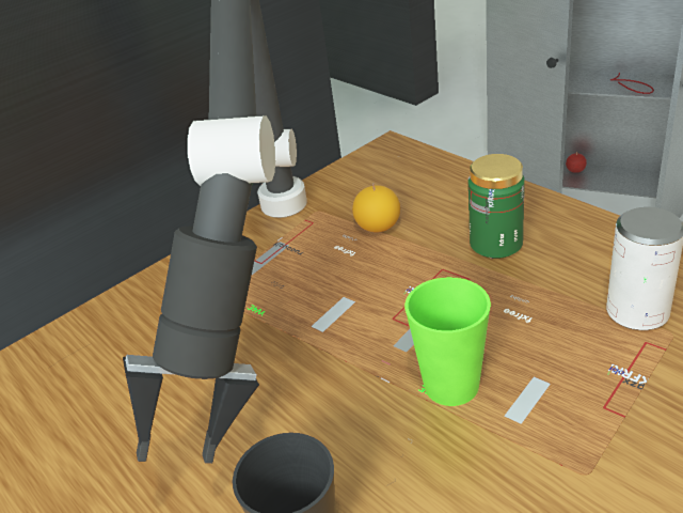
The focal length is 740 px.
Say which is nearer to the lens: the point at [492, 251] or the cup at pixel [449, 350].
The cup at pixel [449, 350]
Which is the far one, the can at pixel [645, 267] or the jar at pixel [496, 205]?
The jar
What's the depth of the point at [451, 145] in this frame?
262.1 cm
